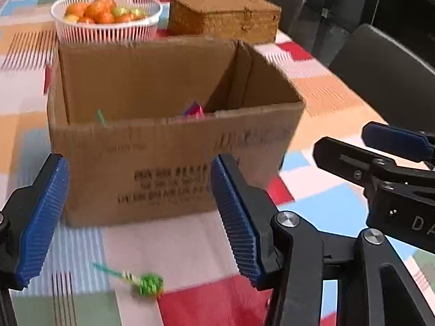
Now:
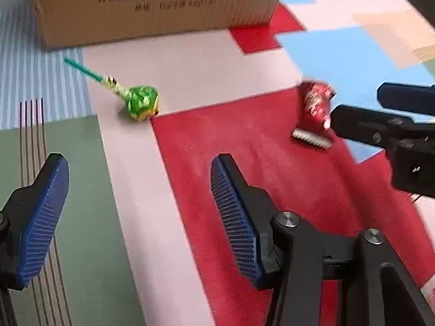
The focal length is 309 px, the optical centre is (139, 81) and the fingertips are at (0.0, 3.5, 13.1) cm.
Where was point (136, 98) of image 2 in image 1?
[146, 286]
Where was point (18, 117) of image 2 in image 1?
[51, 286]
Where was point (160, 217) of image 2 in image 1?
out of view
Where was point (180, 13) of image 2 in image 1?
[185, 204]
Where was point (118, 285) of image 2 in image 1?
out of view
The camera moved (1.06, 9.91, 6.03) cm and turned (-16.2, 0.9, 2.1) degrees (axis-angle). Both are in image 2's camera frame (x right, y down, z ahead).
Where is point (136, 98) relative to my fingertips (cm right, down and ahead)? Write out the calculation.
In image 1: (146, 286)
Lens distortion: too large to triangulate
Depth by eye ~ 21.2 cm
Right of the camera = (x - centre x) * depth / focal length = (136 - 139) * 21.2 / 309 = -0.2 cm
Down from the camera = (y - centre y) * depth / focal length = (98 - 81) * 21.2 / 309 = 1.2 cm
Offset = (right, down, depth) - fingertips = (-0.2, 1.2, 21.2) - (0.0, 3.5, 13.1) = (-0.2, -2.3, 8.1) cm
Would the fingertips close on that exact spot? no
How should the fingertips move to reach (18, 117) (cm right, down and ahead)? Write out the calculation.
In image 1: (51, 286)
Lens distortion: too large to triangulate
Depth by eye ~ 22.6 cm
Right of the camera ~ -9.4 cm
Down from the camera ~ 2.8 cm
Offset = (right, down, depth) - fingertips = (-9.4, 2.8, 22.6) - (0.0, 3.5, 13.1) = (-9.4, -0.7, 9.5) cm
Would the fingertips close on that exact spot? no
